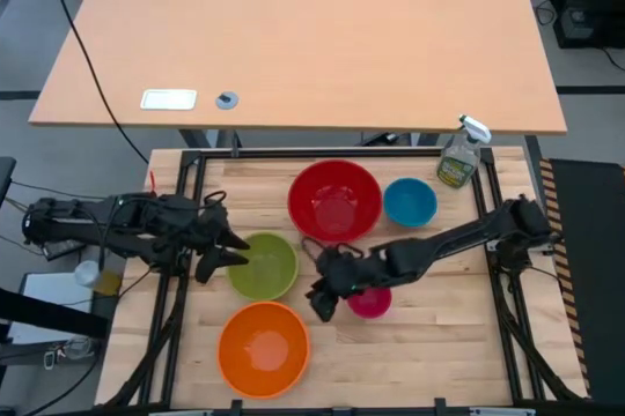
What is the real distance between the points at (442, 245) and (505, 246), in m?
0.324
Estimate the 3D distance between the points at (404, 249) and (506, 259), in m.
0.365
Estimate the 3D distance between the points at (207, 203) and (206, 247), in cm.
9.0
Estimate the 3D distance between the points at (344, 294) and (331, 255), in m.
0.085
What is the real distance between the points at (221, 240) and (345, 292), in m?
0.294
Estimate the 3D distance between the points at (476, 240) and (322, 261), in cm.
29.2
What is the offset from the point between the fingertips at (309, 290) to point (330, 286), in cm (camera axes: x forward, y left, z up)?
-7.2, -4.8, 2.6
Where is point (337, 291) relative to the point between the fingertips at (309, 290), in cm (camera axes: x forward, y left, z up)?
-7.8, -6.3, 1.5
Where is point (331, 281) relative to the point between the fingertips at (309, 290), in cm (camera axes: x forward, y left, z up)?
-8.7, -5.1, 3.8
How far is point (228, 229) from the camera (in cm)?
79.5
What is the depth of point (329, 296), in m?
0.738
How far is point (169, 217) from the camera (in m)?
0.643
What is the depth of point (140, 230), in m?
0.664
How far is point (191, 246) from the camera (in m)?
0.739
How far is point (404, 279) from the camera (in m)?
0.670
